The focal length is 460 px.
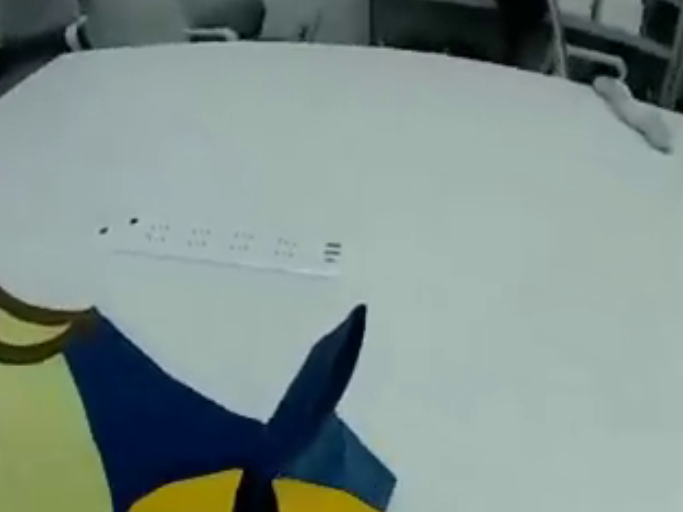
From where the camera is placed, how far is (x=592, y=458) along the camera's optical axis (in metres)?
0.280

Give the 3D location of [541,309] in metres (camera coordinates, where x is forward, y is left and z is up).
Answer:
(0.382, -0.180, -0.045)

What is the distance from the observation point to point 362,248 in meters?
0.422

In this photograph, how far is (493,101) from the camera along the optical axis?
69.0 cm

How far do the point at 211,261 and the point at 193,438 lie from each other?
0.563 ft

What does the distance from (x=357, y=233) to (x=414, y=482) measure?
238mm

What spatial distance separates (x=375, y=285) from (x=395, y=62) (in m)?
0.552

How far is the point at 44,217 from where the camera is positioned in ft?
1.413

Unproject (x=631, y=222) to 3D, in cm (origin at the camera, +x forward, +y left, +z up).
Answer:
(48.9, -36.3, 4.2)

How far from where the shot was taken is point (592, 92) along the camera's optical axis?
31.18 inches

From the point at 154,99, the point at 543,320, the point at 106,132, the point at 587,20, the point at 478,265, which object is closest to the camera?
the point at 543,320

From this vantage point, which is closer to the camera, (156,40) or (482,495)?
(482,495)

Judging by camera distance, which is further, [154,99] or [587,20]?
[587,20]

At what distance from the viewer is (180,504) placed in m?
0.085

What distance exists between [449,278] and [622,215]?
28.4 centimetres

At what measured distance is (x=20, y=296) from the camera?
13.70 inches

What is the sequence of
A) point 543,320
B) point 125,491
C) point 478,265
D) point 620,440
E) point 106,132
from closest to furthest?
point 125,491, point 620,440, point 543,320, point 478,265, point 106,132

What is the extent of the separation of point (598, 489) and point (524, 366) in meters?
0.116

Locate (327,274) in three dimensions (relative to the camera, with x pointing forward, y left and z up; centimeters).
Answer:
(39.5, 1.2, -1.6)

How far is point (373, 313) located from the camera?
14.42 inches

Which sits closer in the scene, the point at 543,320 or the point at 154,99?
the point at 543,320

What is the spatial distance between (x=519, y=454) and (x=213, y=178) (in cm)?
40.5

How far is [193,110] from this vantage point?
2.028 feet
